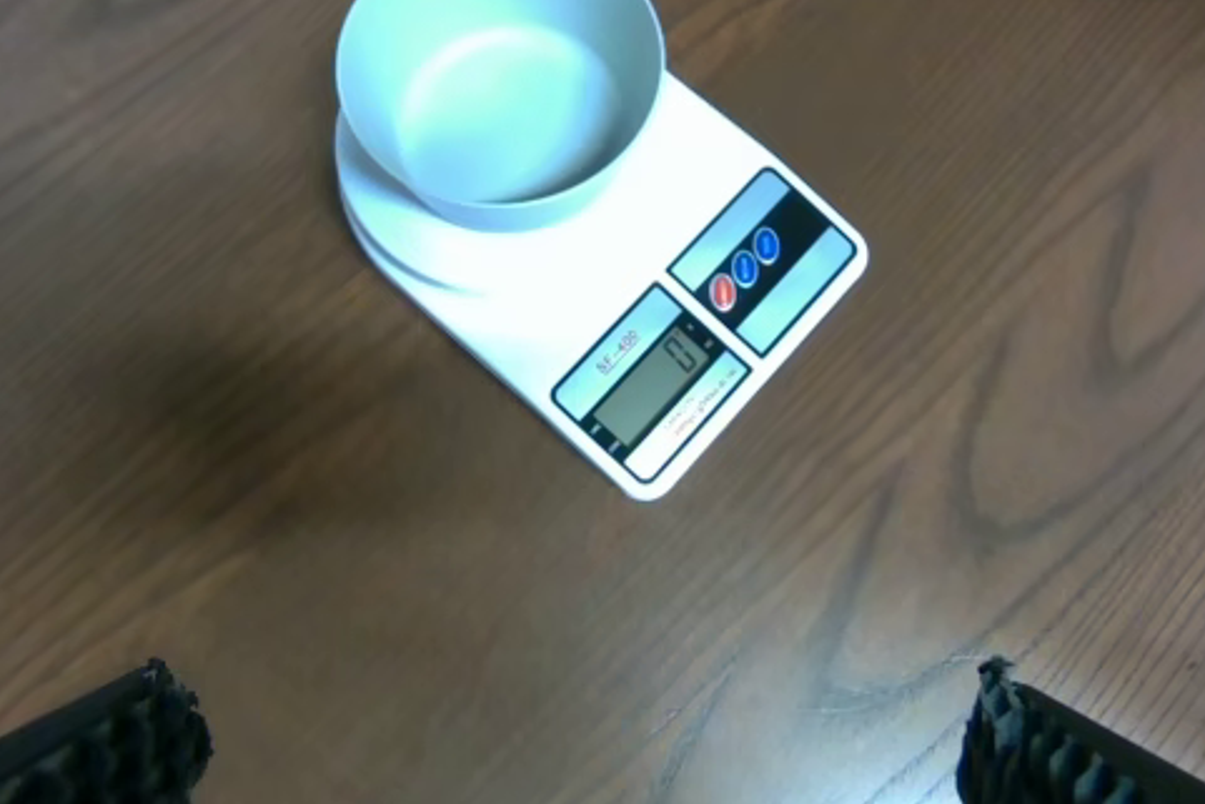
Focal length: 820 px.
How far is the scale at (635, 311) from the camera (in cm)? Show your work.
Physical span ≈ 15.3 cm
Edges: (466, 347), (694, 93)
Span in pixels = √((694 − 466)² + (347 − 93)²) = 341 px
Depth = focal length × physical span ÷ span in pixels = 820 × 15.3 ÷ 341 = 36.8 cm
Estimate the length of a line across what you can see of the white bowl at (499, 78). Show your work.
Physical span ≈ 11.4 cm
Edges: (344, 108), (652, 108)
Span in pixels = 652 − 344 = 308 px
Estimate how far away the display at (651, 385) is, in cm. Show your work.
Physical span ≈ 5.1 cm
Edges: (611, 430), (693, 341)
Span in pixels = √((693 − 611)² + (430 − 341)²) = 121 px
Depth = focal length × physical span ÷ span in pixels = 820 × 5.1 ÷ 121 = 34.6 cm
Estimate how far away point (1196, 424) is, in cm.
35.1
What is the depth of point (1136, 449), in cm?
34.9
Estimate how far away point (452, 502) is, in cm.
34.5
